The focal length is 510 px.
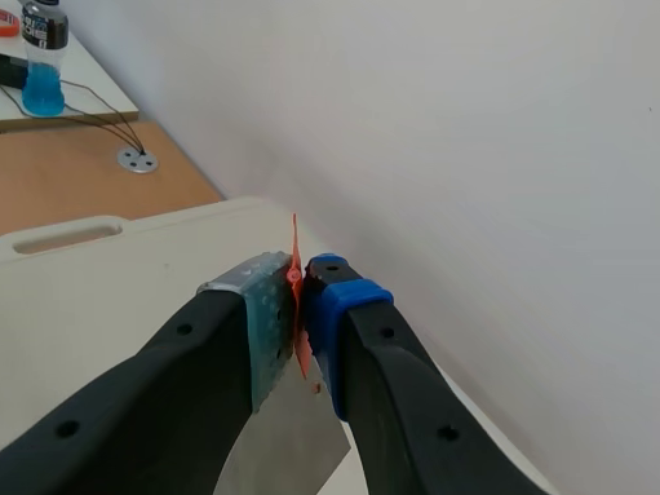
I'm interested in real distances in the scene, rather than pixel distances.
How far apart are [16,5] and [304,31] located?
0.822 meters

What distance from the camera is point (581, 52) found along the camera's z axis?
51.5 centimetres

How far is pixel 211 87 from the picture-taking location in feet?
3.045

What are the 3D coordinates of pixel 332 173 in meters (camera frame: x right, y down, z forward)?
(0.005, -0.114, 0.792)

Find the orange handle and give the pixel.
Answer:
(295, 256)

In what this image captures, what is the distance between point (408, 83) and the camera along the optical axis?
2.162 ft

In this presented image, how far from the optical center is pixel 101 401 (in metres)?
0.069

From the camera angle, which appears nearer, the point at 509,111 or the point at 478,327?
the point at 509,111

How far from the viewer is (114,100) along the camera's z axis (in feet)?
3.481

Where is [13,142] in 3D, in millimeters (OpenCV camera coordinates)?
(-544, -180, 887)

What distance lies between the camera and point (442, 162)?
2.157 ft

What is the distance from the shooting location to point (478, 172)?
0.628 meters

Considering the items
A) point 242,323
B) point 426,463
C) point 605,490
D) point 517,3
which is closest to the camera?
point 426,463

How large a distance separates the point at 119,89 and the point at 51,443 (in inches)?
46.05

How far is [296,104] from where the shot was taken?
802 mm

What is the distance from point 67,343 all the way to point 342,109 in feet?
1.586

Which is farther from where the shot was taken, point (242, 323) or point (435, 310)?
point (435, 310)

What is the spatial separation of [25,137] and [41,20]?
0.201 m
